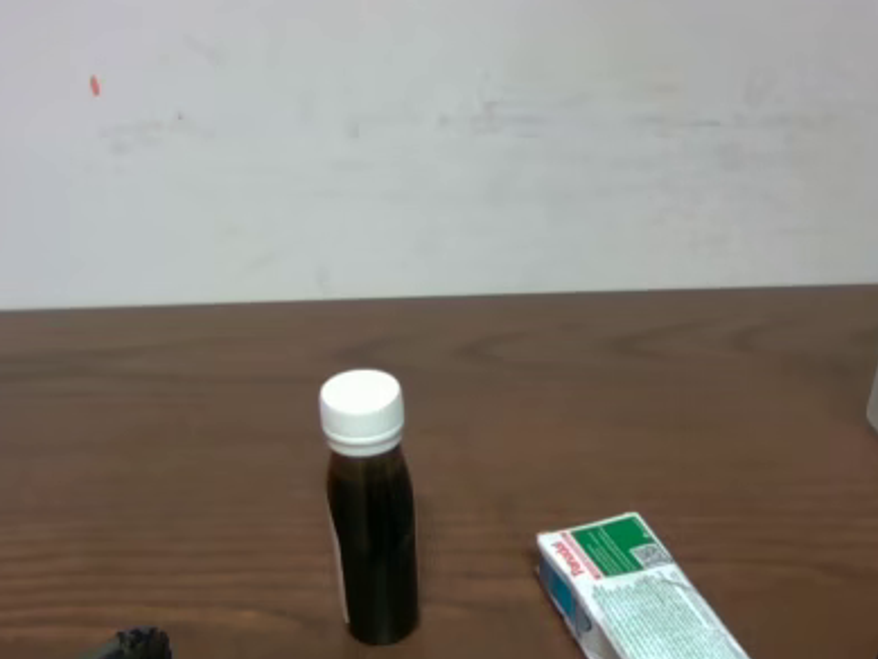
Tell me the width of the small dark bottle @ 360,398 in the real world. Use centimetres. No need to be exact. 3
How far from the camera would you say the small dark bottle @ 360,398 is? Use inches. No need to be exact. 10
